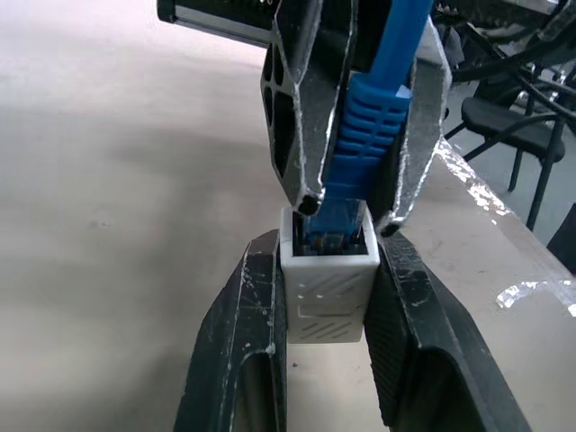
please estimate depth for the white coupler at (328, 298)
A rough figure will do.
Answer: The camera is separated from the white coupler at (328, 298) by 80mm.
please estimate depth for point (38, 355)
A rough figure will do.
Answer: The camera is separated from point (38, 355) by 90mm.
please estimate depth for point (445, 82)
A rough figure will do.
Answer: The camera is separated from point (445, 82) by 77mm.
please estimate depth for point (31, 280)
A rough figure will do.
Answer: The camera is separated from point (31, 280) by 103mm.
